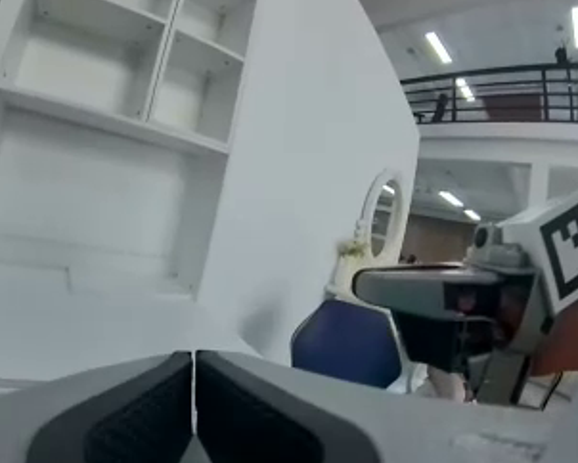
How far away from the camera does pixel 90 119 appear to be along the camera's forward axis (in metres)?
0.662

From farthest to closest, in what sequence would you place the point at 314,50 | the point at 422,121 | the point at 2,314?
the point at 422,121, the point at 314,50, the point at 2,314

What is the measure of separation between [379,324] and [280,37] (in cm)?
140.2

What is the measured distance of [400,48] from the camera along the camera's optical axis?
505.3cm

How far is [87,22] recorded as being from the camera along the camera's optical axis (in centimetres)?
61.6

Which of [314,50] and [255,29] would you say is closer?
[255,29]

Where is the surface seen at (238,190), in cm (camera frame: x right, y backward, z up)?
(-21.7, -124.7, 18.0)

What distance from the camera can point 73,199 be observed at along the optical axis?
0.771 m

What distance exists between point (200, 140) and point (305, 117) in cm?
81.5

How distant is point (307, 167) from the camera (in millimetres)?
1549

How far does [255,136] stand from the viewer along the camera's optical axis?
126.3cm

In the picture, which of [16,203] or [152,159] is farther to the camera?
[152,159]

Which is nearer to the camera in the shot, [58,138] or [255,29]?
[58,138]

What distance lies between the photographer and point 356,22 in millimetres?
1737

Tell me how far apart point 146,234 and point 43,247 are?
0.376 meters

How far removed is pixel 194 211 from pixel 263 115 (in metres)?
0.583

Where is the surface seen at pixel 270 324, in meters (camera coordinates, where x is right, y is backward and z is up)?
(-0.086, -1.589, -0.514)

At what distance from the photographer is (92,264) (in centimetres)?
84.6

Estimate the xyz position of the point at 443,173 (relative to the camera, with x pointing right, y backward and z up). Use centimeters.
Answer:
(320.4, -592.4, 113.5)

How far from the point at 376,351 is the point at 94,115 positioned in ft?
4.394

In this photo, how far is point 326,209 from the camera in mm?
1738

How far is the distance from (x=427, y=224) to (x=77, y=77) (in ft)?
25.870

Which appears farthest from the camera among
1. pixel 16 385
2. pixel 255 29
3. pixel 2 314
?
pixel 255 29
